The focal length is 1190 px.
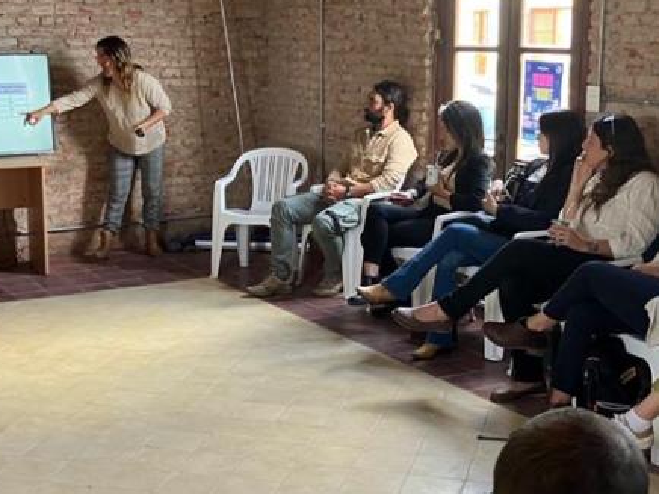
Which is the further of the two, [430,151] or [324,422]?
[430,151]

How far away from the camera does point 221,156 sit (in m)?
9.04

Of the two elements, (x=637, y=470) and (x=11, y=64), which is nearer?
(x=637, y=470)

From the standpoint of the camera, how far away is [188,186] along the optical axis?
8.91 meters

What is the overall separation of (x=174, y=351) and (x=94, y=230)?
9.35 feet

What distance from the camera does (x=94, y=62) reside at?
8.44m

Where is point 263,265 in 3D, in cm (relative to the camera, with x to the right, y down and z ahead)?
(-45, 12, 798)

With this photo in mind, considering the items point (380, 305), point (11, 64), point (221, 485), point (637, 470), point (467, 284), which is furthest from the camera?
point (11, 64)

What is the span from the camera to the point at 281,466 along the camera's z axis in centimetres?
442

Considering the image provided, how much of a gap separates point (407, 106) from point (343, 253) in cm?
113

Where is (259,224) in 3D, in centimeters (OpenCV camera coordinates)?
(-46, -15, 772)

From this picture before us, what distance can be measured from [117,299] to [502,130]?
8.18ft

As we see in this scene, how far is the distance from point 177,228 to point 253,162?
0.92m

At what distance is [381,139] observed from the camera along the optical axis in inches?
278

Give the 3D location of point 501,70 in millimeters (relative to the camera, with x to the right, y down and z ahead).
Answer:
(972, -1004, 6795)

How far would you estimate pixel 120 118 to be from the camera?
8175 millimetres

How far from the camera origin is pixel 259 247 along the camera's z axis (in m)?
8.44

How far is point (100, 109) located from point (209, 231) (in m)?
1.23

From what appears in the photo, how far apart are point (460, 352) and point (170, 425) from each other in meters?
1.68

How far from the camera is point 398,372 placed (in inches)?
220

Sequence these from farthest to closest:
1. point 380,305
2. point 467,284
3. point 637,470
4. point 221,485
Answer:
point 380,305, point 467,284, point 221,485, point 637,470

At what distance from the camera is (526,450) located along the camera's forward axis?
1462 millimetres
